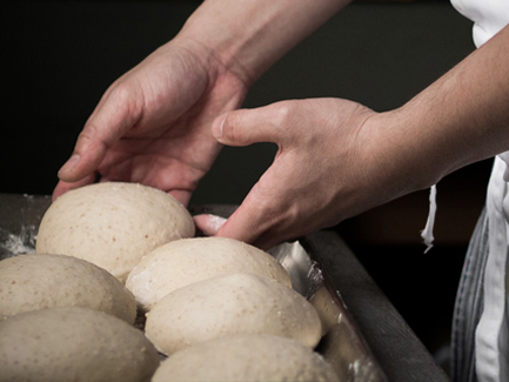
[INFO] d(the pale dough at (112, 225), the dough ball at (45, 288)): 0.149m
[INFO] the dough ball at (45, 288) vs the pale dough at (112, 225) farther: The pale dough
